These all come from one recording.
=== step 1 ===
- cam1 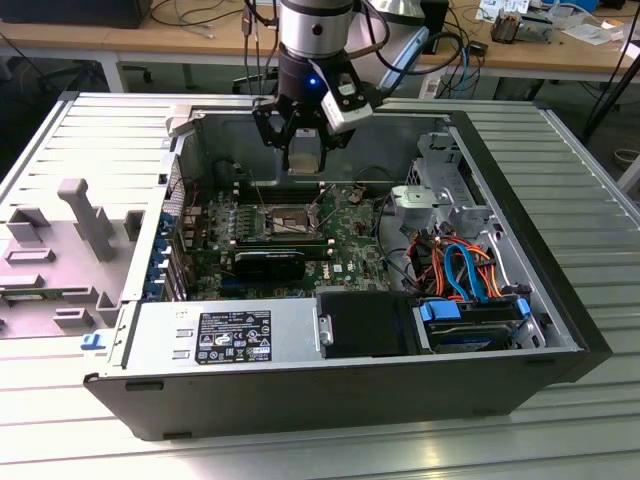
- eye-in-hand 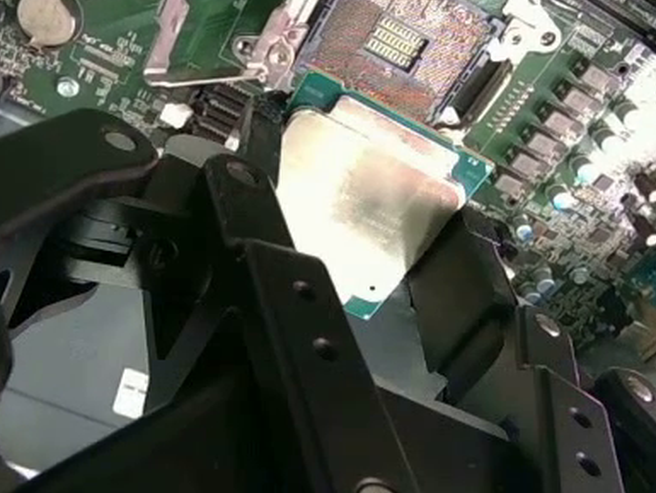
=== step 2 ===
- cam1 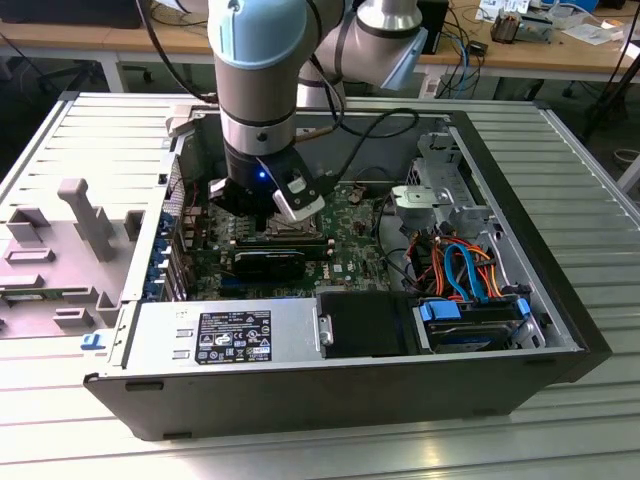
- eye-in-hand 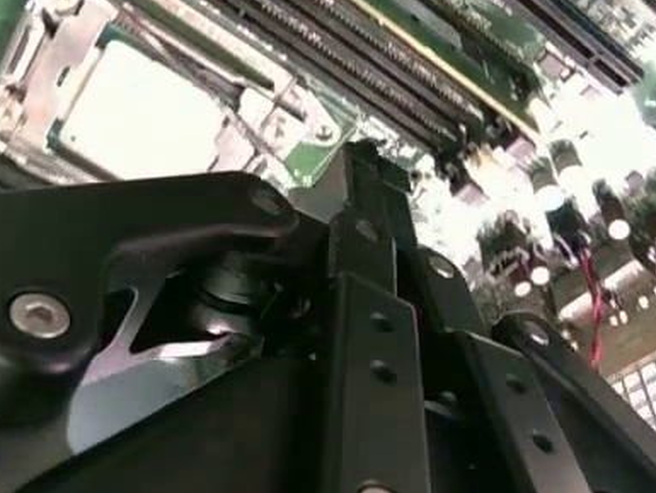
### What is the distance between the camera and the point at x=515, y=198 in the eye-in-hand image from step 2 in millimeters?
About 217 millimeters

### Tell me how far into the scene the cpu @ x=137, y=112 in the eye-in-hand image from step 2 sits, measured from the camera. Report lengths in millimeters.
About 195 millimeters

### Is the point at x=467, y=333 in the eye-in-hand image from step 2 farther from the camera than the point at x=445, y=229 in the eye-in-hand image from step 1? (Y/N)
N

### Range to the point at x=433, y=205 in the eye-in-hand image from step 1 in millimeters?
About 150 millimeters

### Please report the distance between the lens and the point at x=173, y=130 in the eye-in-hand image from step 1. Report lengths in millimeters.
About 246 millimeters

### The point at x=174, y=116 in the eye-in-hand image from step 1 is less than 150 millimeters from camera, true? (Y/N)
N

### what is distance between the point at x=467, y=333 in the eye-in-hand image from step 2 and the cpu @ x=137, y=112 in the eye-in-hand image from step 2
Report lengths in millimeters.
About 131 millimeters

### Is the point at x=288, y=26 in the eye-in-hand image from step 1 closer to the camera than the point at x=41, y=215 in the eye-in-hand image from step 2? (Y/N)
N

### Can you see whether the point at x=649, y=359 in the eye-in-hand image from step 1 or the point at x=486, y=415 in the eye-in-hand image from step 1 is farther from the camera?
The point at x=649, y=359 in the eye-in-hand image from step 1

